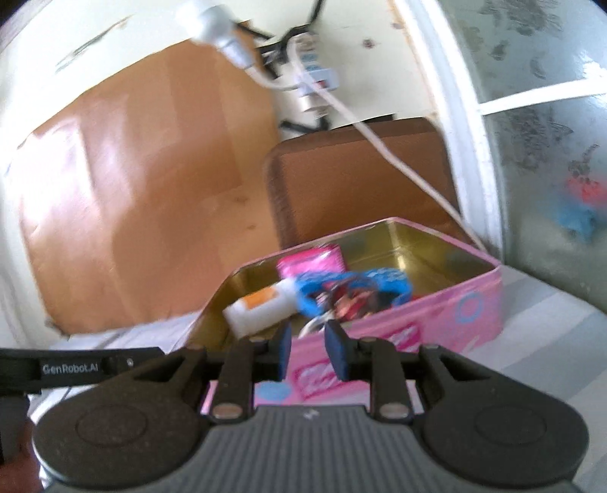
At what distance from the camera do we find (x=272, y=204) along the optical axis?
502mm

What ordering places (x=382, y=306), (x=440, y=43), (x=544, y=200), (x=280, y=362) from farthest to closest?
(x=440, y=43) → (x=544, y=200) → (x=382, y=306) → (x=280, y=362)

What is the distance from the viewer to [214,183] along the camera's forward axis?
0.485 meters

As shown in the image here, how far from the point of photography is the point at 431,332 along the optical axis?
0.683ft

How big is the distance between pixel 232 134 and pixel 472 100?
0.463 metres

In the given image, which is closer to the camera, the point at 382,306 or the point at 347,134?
the point at 382,306

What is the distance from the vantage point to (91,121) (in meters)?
0.413

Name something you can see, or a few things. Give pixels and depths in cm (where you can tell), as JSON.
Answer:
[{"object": "white cable", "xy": [414, 175]}, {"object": "bottle", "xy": [262, 307], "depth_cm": 36.2}]

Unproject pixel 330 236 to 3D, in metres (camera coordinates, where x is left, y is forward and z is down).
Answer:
(-0.034, 0.492, -0.043)

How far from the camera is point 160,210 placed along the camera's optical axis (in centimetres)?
48.6

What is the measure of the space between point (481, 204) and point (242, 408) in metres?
0.597

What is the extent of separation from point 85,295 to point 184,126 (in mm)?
469

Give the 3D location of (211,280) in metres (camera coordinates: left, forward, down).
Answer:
(0.204, 0.550, 0.041)

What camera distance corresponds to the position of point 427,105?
484 millimetres

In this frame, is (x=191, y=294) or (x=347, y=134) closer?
(x=347, y=134)

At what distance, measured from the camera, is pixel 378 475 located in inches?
1.48

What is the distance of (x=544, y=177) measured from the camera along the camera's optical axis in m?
0.321

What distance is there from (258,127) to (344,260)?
287 millimetres
